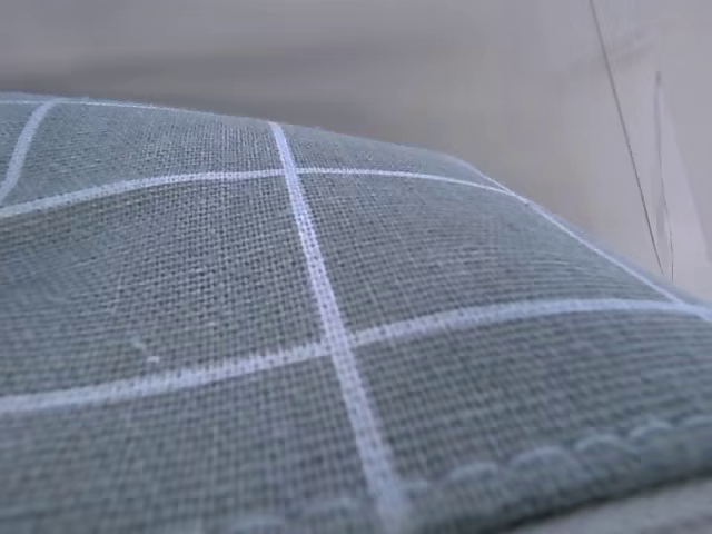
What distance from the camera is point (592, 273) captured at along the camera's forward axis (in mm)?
79

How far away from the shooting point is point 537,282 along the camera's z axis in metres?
0.077

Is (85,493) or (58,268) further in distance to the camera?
(58,268)

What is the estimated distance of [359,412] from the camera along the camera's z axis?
53 millimetres

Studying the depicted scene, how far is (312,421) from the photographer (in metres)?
0.056

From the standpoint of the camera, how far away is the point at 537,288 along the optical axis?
7.6 cm

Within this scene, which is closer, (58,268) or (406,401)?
(406,401)

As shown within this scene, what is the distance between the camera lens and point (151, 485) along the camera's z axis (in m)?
0.053

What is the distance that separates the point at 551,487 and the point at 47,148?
0.340 ft

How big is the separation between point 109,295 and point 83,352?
1.1 centimetres

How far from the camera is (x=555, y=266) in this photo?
8.0cm

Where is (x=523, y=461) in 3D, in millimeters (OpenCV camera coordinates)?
(20, 23, 51)

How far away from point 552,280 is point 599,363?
0.95 inches

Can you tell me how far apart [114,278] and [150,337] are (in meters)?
0.015

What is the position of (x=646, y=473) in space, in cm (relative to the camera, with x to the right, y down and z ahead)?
(3.5, 2.4, 5.0)

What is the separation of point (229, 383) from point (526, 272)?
0.053 meters

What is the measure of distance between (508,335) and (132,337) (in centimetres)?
5.4

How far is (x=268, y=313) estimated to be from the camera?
0.072 m

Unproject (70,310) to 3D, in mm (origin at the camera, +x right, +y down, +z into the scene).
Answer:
(-44, 7, 69)

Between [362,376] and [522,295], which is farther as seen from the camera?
[522,295]

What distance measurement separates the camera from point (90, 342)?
0.213 feet
